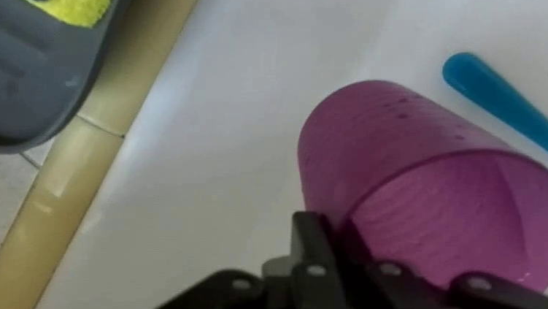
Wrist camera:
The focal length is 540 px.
[INFO] the surface at (382, 97) observed depth: 19.4 centimeters
[INFO] the surface at (521, 106) depth (from camera): 33.1 centimeters
[INFO] the surface at (415, 131) z distance from camera: 16.3 centimeters
[INFO] deeper object, the surface at (164, 98) vs the surface at (305, 215): the surface at (164, 98)
[INFO] distance from the surface at (236, 254) to the surface at (305, 215): 21.8 centimeters
[INFO] the surface at (12, 124) z distance from camera: 18.1 centimeters
